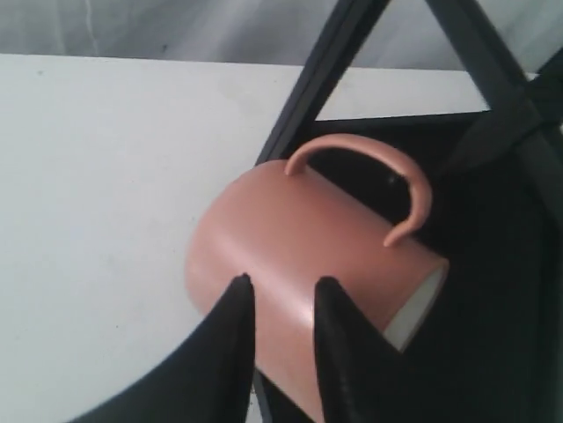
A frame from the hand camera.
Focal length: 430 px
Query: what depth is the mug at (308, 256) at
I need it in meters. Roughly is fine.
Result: 0.16
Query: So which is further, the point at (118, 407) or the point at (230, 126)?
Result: point at (230, 126)
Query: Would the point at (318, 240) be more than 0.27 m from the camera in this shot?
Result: No.
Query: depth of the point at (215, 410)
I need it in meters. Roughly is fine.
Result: 0.06
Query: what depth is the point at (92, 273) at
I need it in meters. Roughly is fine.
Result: 0.38
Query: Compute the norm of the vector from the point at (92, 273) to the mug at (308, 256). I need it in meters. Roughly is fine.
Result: 0.29
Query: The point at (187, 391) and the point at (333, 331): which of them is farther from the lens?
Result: point at (333, 331)
